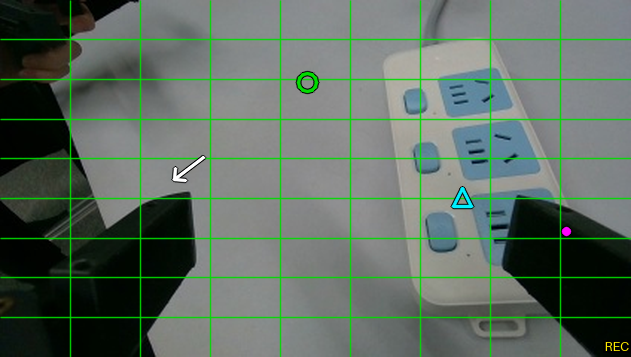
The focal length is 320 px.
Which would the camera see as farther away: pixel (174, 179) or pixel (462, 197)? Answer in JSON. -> {"answer": "pixel (174, 179)"}
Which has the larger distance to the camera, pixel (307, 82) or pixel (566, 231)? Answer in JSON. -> {"answer": "pixel (307, 82)"}
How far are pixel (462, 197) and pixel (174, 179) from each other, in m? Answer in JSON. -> {"answer_m": 0.209}
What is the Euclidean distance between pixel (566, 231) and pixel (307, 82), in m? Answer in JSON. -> {"answer_m": 0.232}
